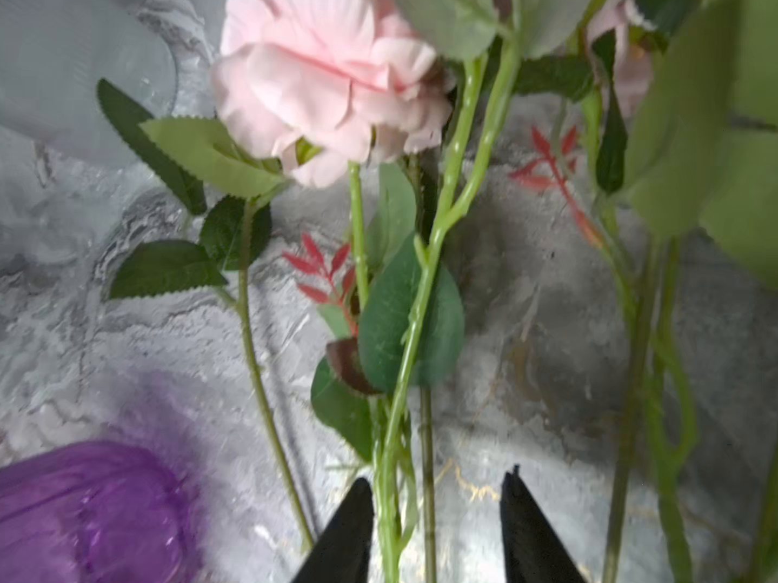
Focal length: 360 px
Input: After swapping the thin green stem at (614, 528) with the purple vase at (41, 523), is the thin green stem at (614, 528) on the left or right side of the purple vase at (41, 523), as seen by the camera?
Output: left
Input: To hold on to the purple vase at (41, 523) with a single half-width crop, which side should I cut away, left or right?
Output: right
Input: Which of the image's two halves, right or left, should you print if you want the thin green stem at (614, 528) out of the print?
Output: left
